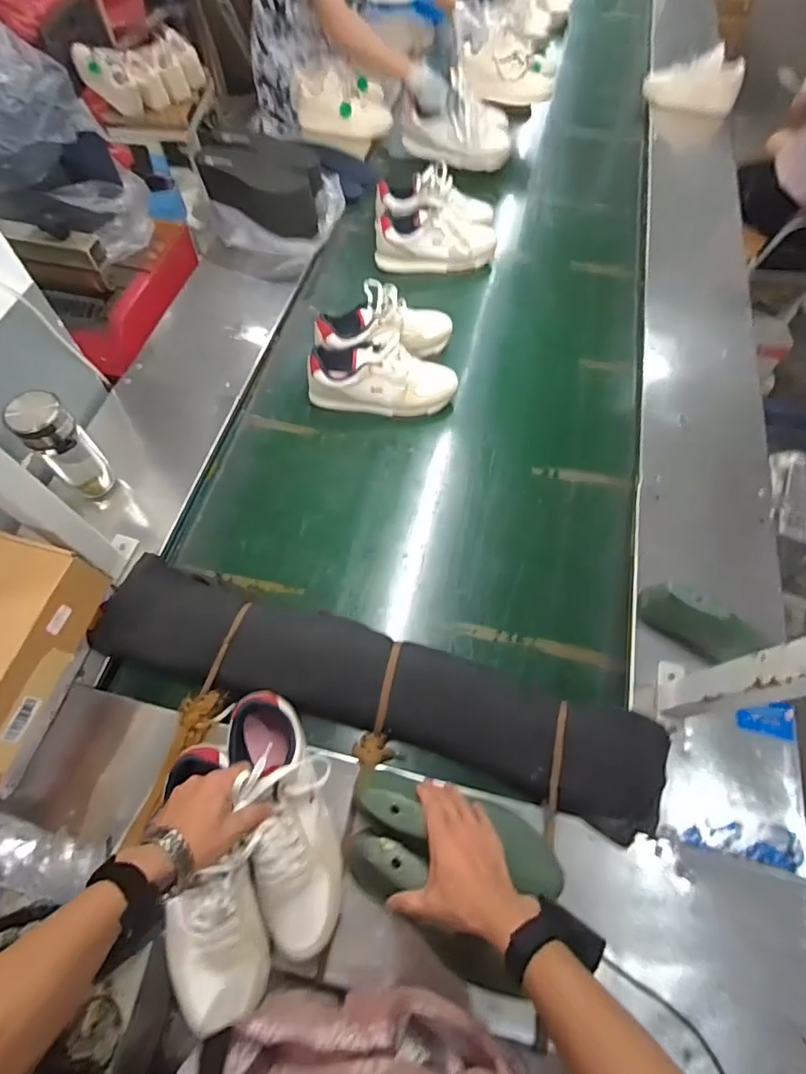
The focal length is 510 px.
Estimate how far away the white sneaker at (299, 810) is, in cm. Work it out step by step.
Edge pixels: (265, 691), (317, 956)
Actual size parallel to the image plane ≈ 31.5 cm
Size in pixels = √((317 − 265)² + (956 − 691)²) = 270 px
Distance from the camera = focal length × actual size / size in pixels = 510 × 31.5 / 270 = 59.5 cm
